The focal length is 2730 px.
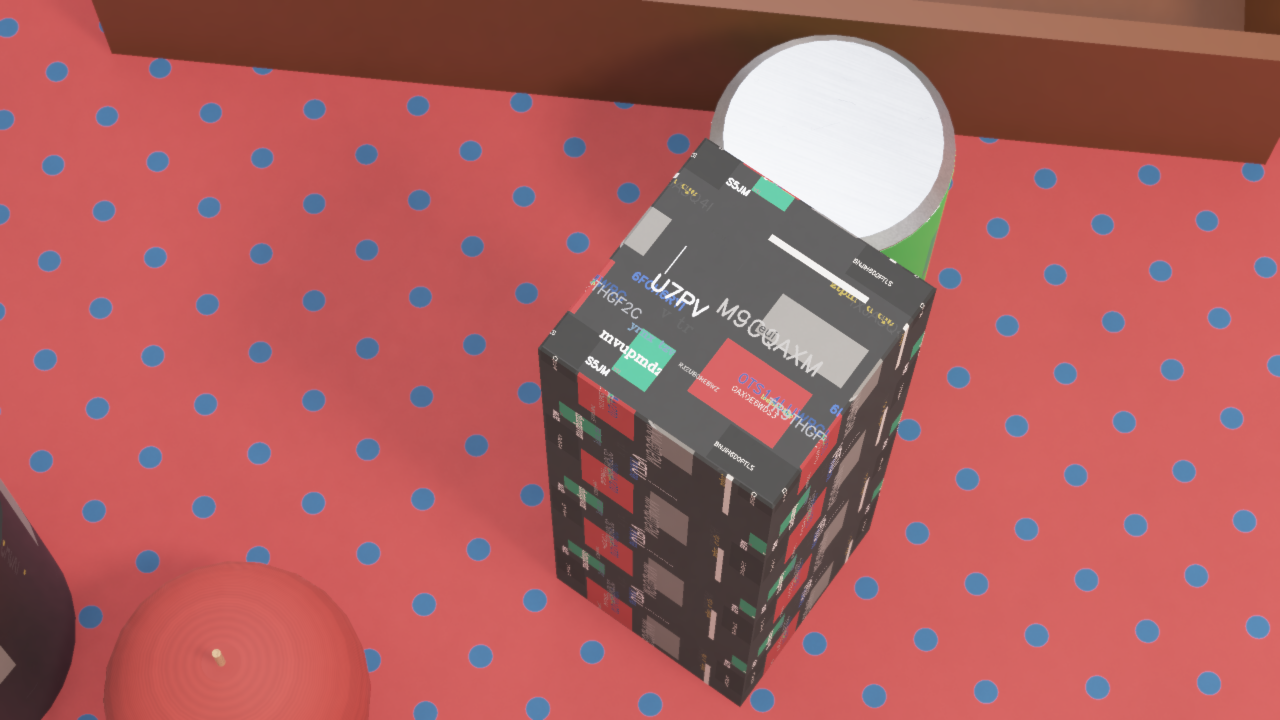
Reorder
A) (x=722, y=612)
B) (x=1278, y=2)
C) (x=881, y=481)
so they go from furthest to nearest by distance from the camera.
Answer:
(x=1278, y=2)
(x=881, y=481)
(x=722, y=612)

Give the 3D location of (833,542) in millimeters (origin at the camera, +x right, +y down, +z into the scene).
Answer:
(58, 55, 824)

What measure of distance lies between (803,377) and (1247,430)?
0.27m

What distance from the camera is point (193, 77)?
946 mm

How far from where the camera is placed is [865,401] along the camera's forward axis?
2.313 ft

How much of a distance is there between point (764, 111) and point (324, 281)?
181 mm

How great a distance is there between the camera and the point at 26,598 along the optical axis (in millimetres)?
799

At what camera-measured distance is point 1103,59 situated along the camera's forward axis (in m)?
0.88

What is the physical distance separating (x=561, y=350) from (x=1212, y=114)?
311 mm

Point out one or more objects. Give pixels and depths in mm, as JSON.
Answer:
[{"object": "box", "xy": [725, 416], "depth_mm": 683}]

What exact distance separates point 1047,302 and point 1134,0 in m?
0.12

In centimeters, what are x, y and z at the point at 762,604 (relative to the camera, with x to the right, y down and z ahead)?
(3.4, 6.8, 76.5)

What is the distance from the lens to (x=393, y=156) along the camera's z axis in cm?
93.6

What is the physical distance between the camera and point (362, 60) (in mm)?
934

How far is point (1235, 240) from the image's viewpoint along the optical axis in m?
0.93

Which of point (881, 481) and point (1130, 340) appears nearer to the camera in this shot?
point (881, 481)

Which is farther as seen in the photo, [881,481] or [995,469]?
[995,469]

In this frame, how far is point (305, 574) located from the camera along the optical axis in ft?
2.89
